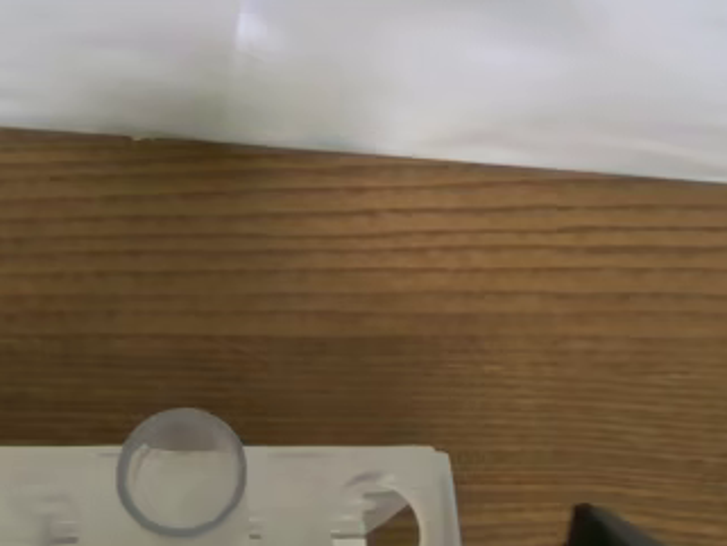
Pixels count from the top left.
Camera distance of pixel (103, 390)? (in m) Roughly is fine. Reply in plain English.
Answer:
In camera coordinates, pixel (103, 390) has a depth of 0.22 m.
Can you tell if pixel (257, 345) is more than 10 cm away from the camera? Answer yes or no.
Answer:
Yes
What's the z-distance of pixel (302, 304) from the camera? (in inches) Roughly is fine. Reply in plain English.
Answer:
The distance between the lens and pixel (302, 304) is 10 in.
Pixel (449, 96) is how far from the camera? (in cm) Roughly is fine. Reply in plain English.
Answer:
From the lens, pixel (449, 96) is about 27 cm away.
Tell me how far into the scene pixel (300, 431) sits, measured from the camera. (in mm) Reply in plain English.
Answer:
The estimated depth of pixel (300, 431) from the camera is 230 mm.
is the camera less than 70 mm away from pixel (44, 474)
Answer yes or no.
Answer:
No
